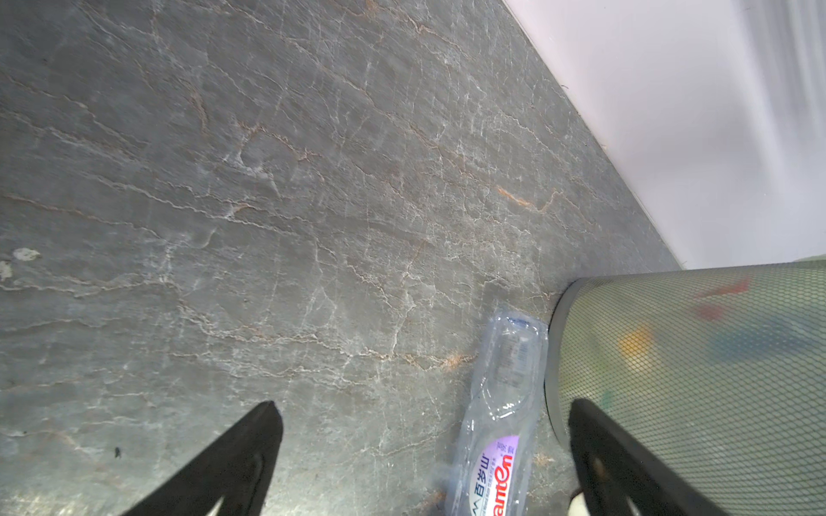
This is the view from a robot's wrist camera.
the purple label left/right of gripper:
right
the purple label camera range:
207mm
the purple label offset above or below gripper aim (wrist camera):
down by 137mm
